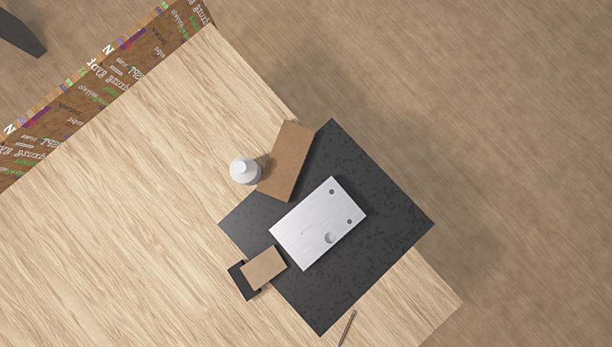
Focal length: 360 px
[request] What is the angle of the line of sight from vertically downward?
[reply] 6 degrees
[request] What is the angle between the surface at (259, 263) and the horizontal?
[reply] 23 degrees
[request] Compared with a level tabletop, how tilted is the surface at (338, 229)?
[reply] 0 degrees
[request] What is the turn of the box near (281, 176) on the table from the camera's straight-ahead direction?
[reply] 19 degrees
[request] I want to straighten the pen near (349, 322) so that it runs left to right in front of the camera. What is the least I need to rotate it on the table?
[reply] 64 degrees
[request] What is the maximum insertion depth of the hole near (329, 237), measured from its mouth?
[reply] 2 centimetres
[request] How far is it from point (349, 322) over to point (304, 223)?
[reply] 30 centimetres
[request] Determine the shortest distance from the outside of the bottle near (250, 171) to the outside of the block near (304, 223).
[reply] 12 centimetres
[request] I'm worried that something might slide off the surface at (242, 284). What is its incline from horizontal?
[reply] 0 degrees
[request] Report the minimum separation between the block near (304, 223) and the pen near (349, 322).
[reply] 17 centimetres
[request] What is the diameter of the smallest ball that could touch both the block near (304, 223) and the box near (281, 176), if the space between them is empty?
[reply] 2 centimetres
